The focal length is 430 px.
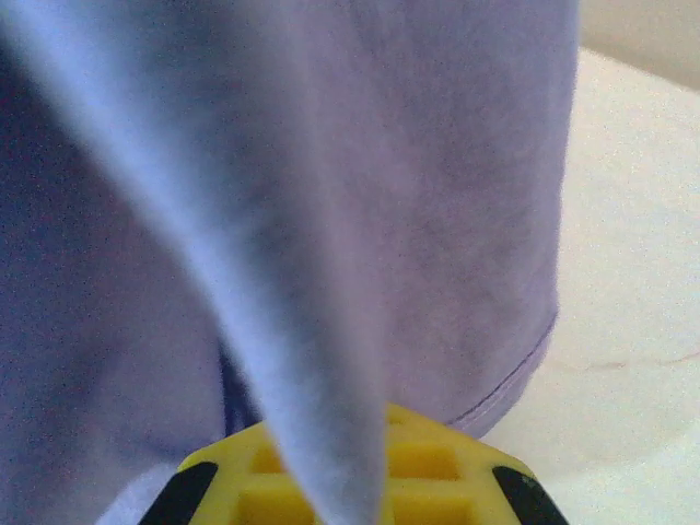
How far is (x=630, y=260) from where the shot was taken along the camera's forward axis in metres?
0.260

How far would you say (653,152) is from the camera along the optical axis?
0.323 meters

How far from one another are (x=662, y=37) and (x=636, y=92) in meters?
0.064

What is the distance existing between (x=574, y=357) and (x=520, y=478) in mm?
186

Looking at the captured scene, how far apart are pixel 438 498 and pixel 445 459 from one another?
11 millimetres

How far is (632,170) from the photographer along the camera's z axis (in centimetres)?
31.0

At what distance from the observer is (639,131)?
338mm

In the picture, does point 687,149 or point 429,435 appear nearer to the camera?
point 429,435

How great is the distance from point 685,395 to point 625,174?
165 millimetres

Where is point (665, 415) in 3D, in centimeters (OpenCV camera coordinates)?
(15.2, 7.3, 20.4)

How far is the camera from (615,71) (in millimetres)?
390

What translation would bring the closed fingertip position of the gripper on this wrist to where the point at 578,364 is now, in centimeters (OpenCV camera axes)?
(11.6, 1.9, 12.4)

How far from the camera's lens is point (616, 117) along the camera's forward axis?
1.144 ft

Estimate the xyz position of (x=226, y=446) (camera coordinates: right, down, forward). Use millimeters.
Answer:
(-19, 29, 68)

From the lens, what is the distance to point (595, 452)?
0.632ft

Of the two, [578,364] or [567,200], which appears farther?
[567,200]

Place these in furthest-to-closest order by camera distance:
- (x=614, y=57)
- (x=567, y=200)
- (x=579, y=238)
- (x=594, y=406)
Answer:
(x=614, y=57)
(x=567, y=200)
(x=579, y=238)
(x=594, y=406)

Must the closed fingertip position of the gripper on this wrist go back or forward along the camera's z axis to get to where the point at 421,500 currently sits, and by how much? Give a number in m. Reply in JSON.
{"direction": "back", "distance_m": 0.035}

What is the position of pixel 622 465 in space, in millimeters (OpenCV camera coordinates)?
(123, 91, 190)

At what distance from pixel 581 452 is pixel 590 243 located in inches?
5.18

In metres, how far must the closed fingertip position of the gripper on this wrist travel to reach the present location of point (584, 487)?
0.149

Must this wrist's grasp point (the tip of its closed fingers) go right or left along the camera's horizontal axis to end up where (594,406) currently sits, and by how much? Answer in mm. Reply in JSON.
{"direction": "right", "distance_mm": 118}

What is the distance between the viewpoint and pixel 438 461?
0.232 feet

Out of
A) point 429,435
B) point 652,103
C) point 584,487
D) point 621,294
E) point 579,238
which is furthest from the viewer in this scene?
point 652,103

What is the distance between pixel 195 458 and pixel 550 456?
7.06 inches

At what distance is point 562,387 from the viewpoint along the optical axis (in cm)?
21.1

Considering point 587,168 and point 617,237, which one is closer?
point 617,237
